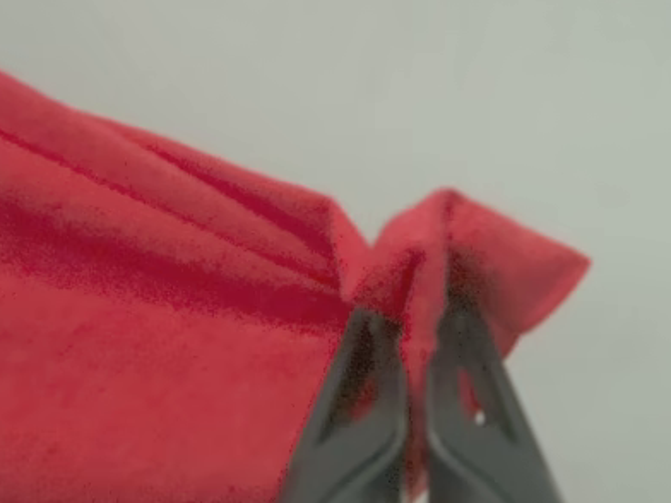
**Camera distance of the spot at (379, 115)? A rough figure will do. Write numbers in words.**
Three hundred seventy-eight millimetres

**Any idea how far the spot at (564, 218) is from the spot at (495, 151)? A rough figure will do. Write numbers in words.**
Forty-six millimetres

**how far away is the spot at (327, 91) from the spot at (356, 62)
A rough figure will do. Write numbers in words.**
Eighteen millimetres

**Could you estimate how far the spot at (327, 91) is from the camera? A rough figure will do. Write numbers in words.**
Three hundred seventy-seven millimetres

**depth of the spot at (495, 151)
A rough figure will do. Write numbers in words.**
Three hundred seventy-seven millimetres

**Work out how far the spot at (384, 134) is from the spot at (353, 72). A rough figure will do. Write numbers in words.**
Thirty-one millimetres

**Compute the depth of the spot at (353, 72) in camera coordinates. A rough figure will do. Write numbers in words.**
Three hundred seventy-four millimetres

